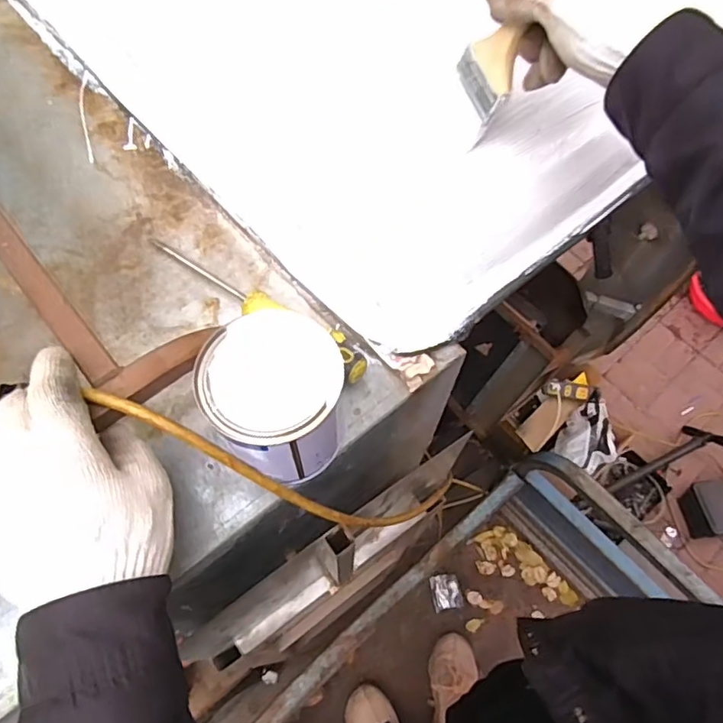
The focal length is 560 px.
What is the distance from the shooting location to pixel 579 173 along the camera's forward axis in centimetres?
51.8

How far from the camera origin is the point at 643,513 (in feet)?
6.11

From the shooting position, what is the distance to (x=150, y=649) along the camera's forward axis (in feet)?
0.93

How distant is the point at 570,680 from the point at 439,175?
0.39 metres

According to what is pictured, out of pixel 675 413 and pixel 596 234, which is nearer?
pixel 596 234

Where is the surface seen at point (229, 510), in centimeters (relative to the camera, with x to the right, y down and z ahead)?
(-9.3, 10.7, 39.8)

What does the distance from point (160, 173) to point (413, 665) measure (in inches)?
47.20

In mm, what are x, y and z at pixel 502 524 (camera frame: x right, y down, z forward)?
(372, 431, 1461)

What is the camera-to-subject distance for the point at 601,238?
1.25m

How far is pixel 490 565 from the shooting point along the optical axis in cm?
142.2

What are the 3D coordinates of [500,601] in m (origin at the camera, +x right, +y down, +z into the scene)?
(0.349, 0.602, 1.381)

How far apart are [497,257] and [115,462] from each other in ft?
1.09

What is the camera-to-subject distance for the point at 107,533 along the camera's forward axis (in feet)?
0.97

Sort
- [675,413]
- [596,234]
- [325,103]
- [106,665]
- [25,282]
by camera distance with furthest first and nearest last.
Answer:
[675,413]
[596,234]
[325,103]
[25,282]
[106,665]

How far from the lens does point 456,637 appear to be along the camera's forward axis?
1.29 m

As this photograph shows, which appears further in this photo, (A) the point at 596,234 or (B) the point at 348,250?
(A) the point at 596,234

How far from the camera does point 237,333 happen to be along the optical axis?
0.36 meters

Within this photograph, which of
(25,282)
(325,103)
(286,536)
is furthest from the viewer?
(325,103)

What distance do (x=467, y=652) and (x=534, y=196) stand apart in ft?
3.72

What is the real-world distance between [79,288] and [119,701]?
0.34 m

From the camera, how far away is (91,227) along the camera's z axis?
20.23 inches

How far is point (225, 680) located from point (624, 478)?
1430 millimetres

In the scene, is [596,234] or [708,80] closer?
[708,80]
